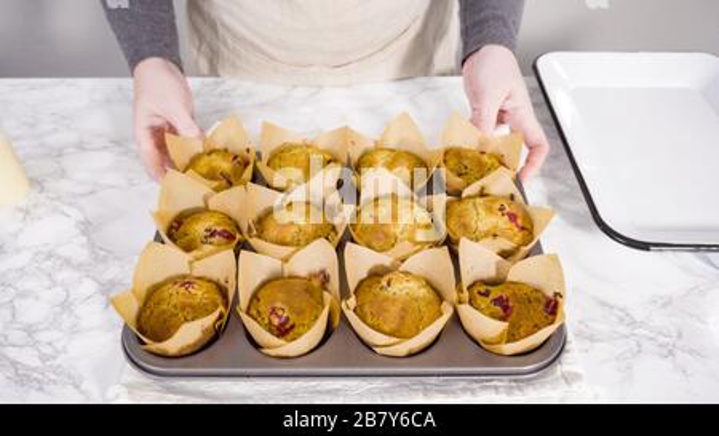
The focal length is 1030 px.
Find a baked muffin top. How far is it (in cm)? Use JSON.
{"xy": [178, 305], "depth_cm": 83.2}
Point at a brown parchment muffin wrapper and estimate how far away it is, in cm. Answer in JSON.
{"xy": [163, 270], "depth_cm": 85.9}
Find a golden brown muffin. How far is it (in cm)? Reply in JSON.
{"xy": [515, 307], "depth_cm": 83.2}
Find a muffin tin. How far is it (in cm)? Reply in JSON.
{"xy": [342, 339], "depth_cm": 83.4}
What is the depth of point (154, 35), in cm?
107.2
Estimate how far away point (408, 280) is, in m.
0.852
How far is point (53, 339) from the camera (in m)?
0.876
